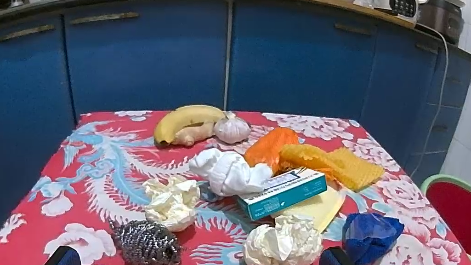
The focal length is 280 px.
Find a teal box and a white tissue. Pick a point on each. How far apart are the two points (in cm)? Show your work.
Teal box: at (283, 191), depth: about 27.0 cm
White tissue: at (230, 176), depth: about 28.3 cm
Gap in the image plane: about 5.4 cm
Depth gap = 28.3 - 27.0 = 1.3 cm
Total distance = sqrt(gap in the image plane^2 + depth gap^2) = sqrt(5.4^2 + 1.3^2) = 5.6 cm
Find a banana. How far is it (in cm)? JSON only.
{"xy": [184, 116], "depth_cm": 46.1}
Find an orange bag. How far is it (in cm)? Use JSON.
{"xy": [266, 152], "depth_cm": 36.3}
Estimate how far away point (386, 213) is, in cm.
30.3
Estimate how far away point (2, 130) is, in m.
0.602
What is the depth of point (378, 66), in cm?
72.4
